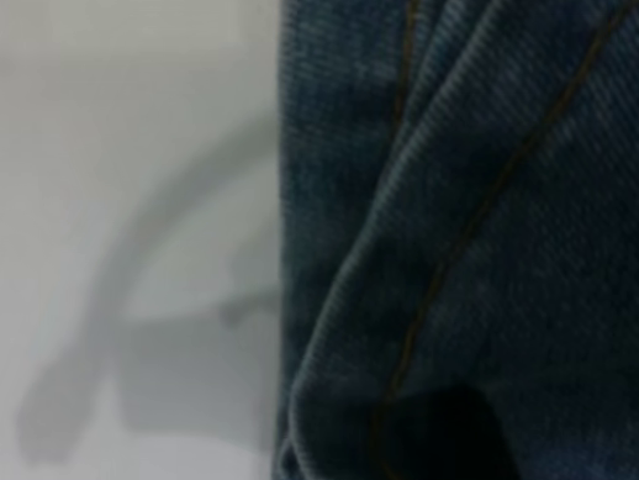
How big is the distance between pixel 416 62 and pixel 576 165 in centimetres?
2.9

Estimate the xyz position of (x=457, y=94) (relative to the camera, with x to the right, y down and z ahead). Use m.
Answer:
(0.020, -0.022, 0.114)

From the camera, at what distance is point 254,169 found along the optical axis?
12.2cm

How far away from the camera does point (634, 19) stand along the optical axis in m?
0.110

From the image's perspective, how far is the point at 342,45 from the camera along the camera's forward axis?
115mm

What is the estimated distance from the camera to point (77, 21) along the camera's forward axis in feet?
0.379

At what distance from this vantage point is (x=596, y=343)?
12.5cm

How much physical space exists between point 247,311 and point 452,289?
0.113 feet

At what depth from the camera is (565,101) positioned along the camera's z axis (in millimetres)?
115

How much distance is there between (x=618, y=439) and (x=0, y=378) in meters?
0.106

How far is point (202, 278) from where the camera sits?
0.127 meters

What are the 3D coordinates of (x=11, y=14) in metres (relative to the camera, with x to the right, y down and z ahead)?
(-0.046, -0.034, 0.115)

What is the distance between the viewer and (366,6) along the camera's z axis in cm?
11.4

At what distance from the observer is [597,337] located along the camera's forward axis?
0.124 meters

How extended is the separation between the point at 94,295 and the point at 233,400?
30mm

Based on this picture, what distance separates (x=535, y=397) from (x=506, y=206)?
0.033m

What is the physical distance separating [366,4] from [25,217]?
0.064 m

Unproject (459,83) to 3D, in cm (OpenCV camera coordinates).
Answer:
(2.1, -2.3, 11.3)
